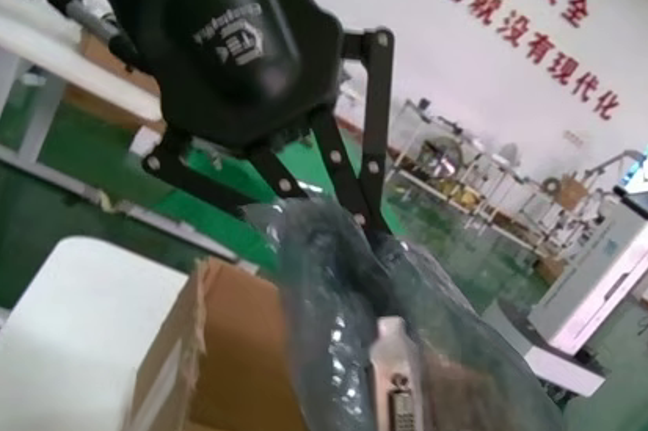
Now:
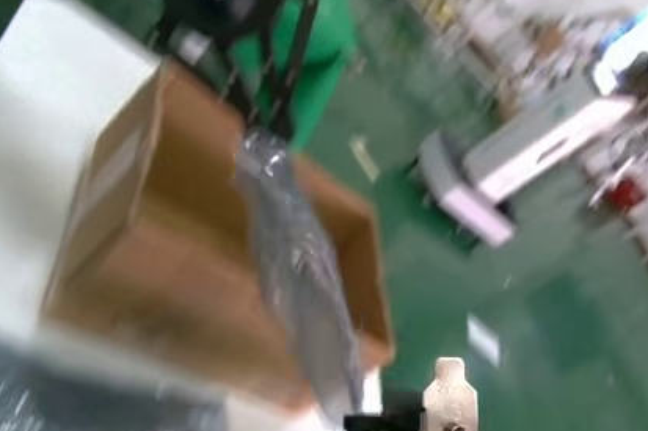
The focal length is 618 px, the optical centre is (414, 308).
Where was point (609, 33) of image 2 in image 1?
[626, 169]
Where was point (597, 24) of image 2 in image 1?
[610, 166]
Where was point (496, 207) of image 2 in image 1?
[575, 358]
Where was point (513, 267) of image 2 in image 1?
[610, 416]
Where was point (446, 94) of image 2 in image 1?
[490, 266]
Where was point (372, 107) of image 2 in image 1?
hidden
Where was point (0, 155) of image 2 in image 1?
[20, 420]
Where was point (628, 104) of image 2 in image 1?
out of view
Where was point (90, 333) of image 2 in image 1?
out of view
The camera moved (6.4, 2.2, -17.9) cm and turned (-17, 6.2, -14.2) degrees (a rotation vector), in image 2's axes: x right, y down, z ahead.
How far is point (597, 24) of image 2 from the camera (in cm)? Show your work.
Same point in image 1: (610, 166)
Lens distortion: small
With the camera's turn undone = (610, 166) rotated by (17, -6.2, 14.2) degrees = (610, 14)
Parallax in x = 610 - 597 = 13 px
Pixels from centre = 610 - 414 = 196 px
Depth = (focal length * move right - pixels from centre * move ahead) / parallax = (618 * 6.4 - 196 * (-17.9)) / 13 = (3955.2 - (-3508.4)) / 13 = 7463.6 / 13 = 574.1 cm
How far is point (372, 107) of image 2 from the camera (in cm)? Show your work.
Same point in image 1: hidden, so can't triangulate
Depth by eye ≈ 373.1 cm
